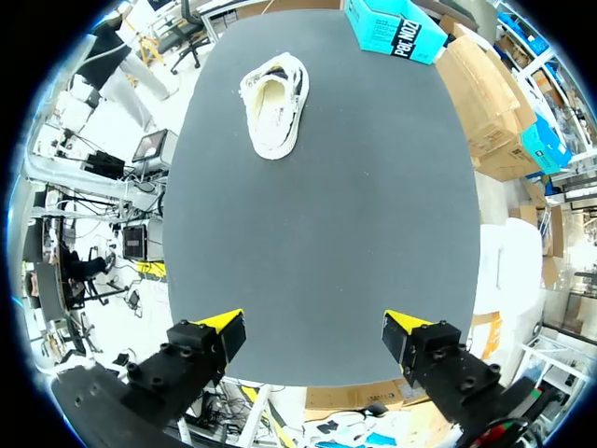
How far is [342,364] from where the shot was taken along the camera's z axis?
322 millimetres

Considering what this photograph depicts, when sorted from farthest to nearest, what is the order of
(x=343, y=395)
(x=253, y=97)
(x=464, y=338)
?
(x=343, y=395), (x=464, y=338), (x=253, y=97)

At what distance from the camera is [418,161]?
326 millimetres

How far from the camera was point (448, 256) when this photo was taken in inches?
12.63

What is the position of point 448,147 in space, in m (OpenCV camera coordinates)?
(0.307, -0.204, 0.325)

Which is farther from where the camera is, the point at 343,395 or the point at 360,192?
the point at 343,395

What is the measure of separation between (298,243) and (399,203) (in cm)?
19.5

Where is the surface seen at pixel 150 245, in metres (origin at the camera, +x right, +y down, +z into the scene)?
(-0.860, 0.042, 0.792)

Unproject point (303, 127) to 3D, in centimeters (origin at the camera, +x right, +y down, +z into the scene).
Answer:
(-1.4, -21.1, 33.2)

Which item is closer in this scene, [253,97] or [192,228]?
[253,97]

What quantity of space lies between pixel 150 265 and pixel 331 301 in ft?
4.527

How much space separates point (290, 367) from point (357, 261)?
24.5cm

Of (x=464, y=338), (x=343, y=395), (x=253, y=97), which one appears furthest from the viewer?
(x=343, y=395)

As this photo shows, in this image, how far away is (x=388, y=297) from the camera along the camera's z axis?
1.058 feet

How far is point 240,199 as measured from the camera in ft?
1.090

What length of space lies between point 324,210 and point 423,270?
218 millimetres

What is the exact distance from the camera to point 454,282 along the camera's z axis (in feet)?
1.047

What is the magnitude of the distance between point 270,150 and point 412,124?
0.303 meters

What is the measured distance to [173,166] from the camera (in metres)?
0.339

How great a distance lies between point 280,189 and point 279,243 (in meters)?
0.094

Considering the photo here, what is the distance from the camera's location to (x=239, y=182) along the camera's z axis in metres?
0.333

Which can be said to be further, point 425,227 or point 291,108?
point 425,227

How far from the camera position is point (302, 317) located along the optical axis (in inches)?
12.83
